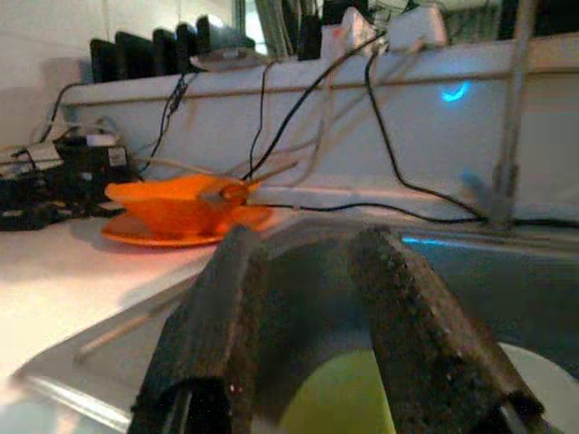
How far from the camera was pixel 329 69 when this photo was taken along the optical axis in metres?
0.511

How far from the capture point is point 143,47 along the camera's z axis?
2.585 ft

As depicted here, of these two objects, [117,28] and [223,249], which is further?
[117,28]

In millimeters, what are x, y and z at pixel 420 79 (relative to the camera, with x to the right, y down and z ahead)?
(177, -177, 480)

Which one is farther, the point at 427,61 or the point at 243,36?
the point at 243,36

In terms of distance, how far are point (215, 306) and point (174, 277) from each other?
1.001ft

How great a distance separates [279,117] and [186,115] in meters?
0.198

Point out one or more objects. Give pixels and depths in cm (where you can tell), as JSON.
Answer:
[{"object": "faucet", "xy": [507, 181], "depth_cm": 43.2}, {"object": "white dish", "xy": [542, 371]}]

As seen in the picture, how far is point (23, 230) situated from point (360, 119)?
0.513 metres

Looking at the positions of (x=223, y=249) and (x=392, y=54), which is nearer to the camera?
(x=223, y=249)

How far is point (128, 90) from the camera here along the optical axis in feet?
2.330

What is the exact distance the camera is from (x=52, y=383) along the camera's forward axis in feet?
0.605

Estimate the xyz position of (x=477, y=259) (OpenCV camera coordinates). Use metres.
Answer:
(0.226, 0.055, 0.427)

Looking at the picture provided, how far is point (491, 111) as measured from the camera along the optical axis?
453mm

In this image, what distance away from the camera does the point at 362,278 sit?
0.092 meters

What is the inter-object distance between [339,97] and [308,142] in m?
0.084

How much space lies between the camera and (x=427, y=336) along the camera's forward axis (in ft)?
0.203

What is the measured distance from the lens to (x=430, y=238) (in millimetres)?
454
